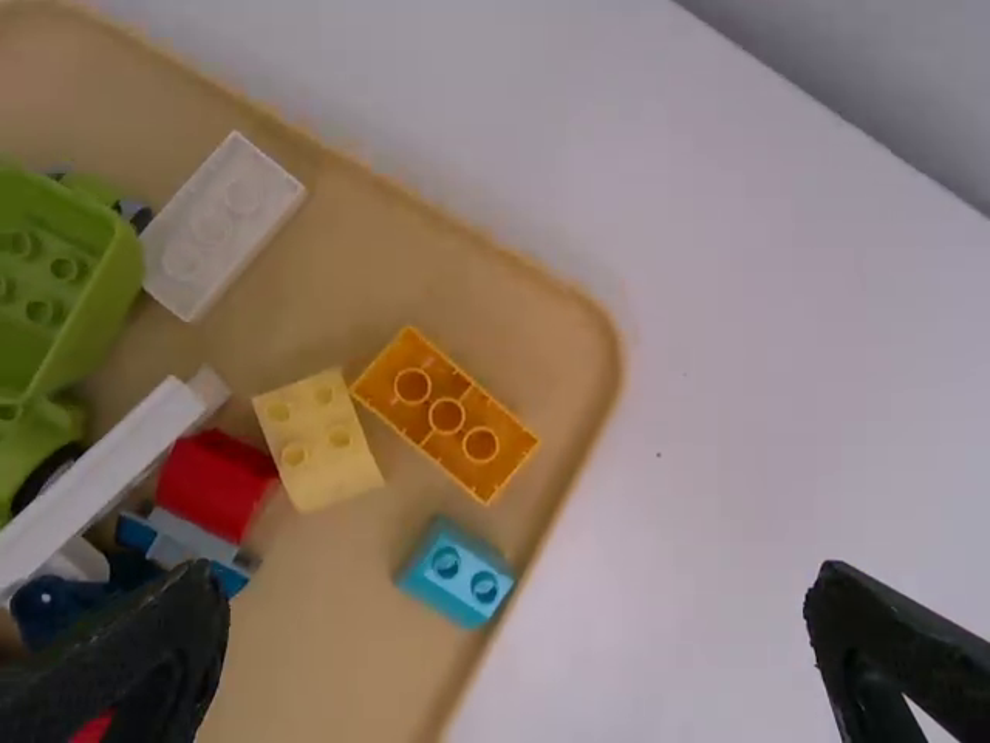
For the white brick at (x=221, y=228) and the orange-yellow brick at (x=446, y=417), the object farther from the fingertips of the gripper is the white brick.
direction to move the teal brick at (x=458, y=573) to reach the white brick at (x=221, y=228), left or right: left
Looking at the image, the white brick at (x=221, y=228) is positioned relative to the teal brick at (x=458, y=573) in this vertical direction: up.
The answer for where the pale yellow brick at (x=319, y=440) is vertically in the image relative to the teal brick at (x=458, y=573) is up.
